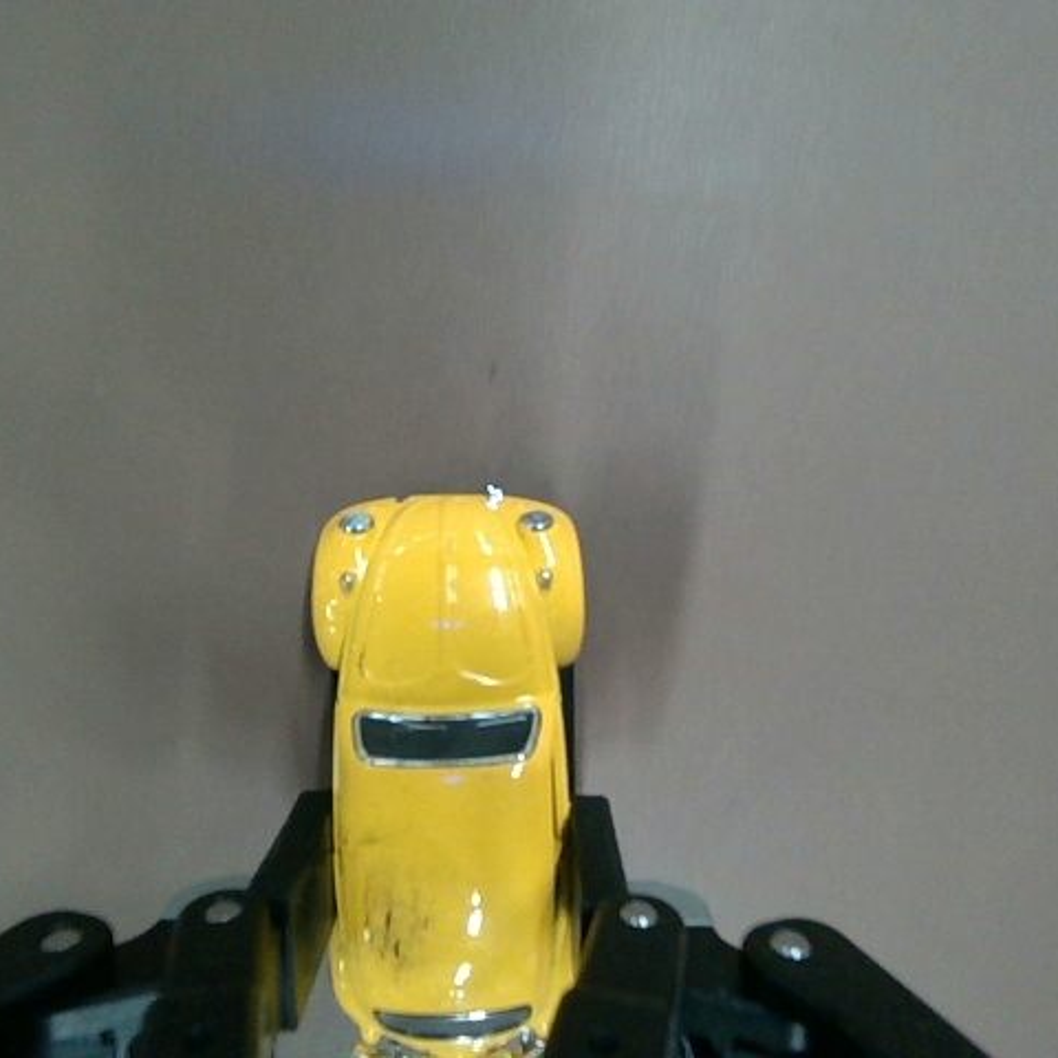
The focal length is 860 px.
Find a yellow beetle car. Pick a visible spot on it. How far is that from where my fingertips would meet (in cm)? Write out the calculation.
Where the fingertips would meet: at (458, 842), depth ~ 16.4 cm
Yellow beetle car: at (448, 596), depth ~ 13.1 cm
Forward = object depth - fingertip depth = 13.1 - 16.4 = -3.3 cm
Right of the fingertips ~ 0.1 cm
Down from the fingertips ~ -5.0 cm
Total distance = sqrt(forward**2 + right**2 + down**2) = sqrt((-3.3)**2 + 0.1**2 + (-5.0)**2) = 6.0 cm
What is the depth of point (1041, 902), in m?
0.17
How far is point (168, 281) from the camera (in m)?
0.15
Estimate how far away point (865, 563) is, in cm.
16.5
